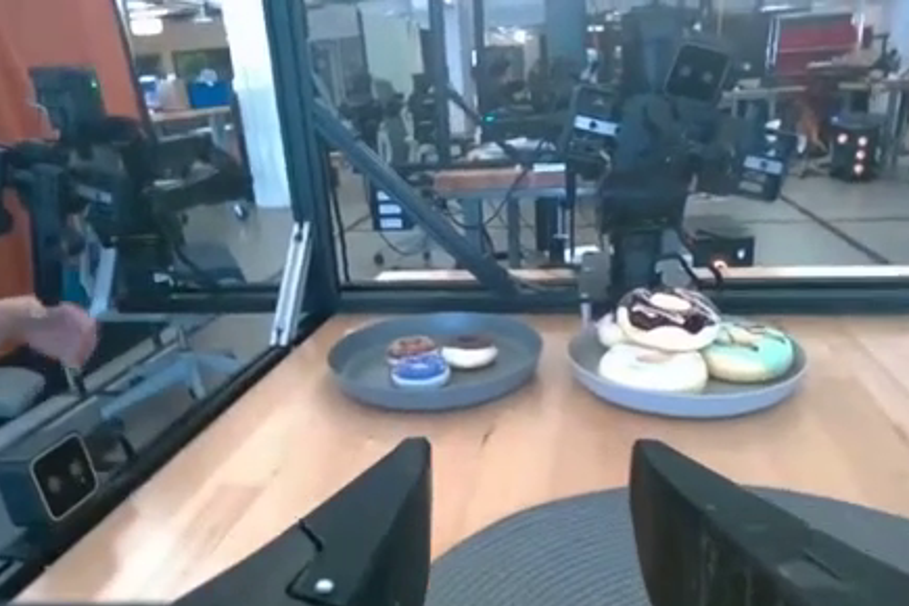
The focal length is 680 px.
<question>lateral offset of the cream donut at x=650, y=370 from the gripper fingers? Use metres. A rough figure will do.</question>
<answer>Right 0.13 m.</answer>
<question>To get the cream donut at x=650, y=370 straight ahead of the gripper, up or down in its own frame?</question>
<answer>Down.</answer>
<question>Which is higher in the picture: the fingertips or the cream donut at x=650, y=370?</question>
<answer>The cream donut at x=650, y=370.</answer>
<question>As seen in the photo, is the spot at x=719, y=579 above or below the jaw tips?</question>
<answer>Below.</answer>
